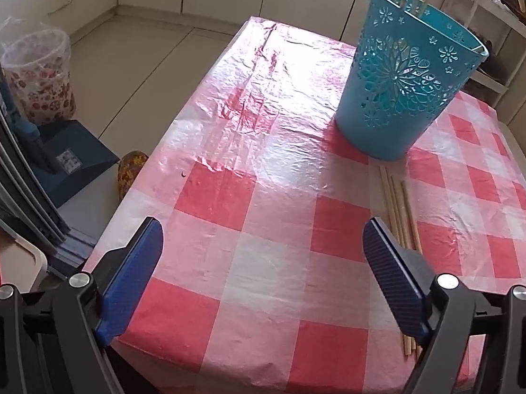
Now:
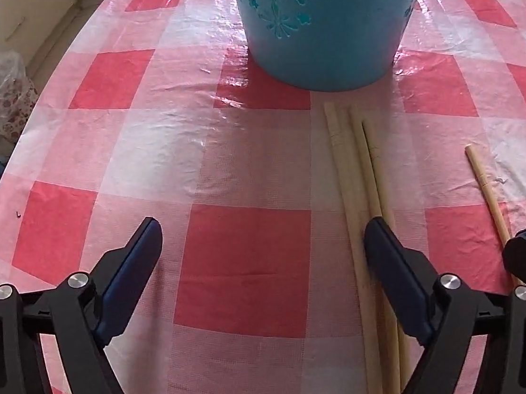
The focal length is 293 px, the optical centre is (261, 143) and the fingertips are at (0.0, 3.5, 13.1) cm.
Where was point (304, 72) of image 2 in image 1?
[371, 146]
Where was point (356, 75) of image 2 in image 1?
[393, 154]
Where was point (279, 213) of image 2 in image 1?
[356, 207]
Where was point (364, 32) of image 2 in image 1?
[406, 135]
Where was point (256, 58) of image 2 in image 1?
[343, 130]
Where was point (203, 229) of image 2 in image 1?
[322, 207]
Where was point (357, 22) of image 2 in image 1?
[406, 130]
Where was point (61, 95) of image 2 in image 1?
[211, 105]
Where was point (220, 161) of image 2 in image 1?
[327, 177]
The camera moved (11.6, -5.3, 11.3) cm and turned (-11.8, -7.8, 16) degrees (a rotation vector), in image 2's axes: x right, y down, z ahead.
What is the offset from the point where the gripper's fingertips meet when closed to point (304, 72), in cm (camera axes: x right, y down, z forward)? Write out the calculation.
In image 1: (371, 146)
Lens distortion: too large to triangulate
Estimated depth: about 14.9 cm
Right of the camera = (x - centre x) * depth / focal length = (304 - 261) * 14.9 / 293 = 2.2 cm
Down from the camera = (y - centre y) * depth / focal length = (72 - 143) * 14.9 / 293 = -3.6 cm
From the fingertips = (right, down, depth) - fingertips = (2.2, -3.6, 14.9) - (0.0, 3.5, 13.1) = (2.2, -7.1, 1.8) cm
Is that point where the fingertips would close? no
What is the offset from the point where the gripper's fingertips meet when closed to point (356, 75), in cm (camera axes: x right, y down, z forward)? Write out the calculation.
In image 1: (393, 154)
Lens distortion: too large to triangulate
Estimated depth: about 14.9 cm
Right of the camera: about 5.1 cm
Down from the camera: about -3.7 cm
From the fingertips = (right, down, depth) - fingertips = (5.1, -3.7, 14.9) - (0.0, 3.5, 13.1) = (5.1, -7.2, 1.8) cm
Is that point where the fingertips would close? no
